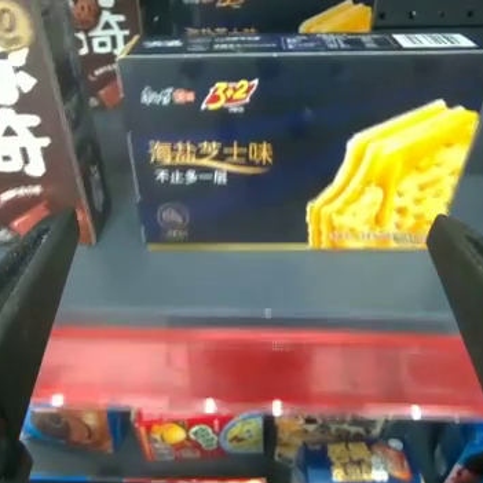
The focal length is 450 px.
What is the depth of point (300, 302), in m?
0.223
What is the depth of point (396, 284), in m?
0.230
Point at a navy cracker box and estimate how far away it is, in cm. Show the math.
Pixel: (304, 131)
Endpoints: (128, 141), (474, 141)
Apparent span = 474 - 128 = 346 px
Physical span ≈ 16.3 cm
Distance from the camera = focal length * physical span / apparent span = 450 * 16.3 / 346 = 21.2 cm
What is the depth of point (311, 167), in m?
0.219
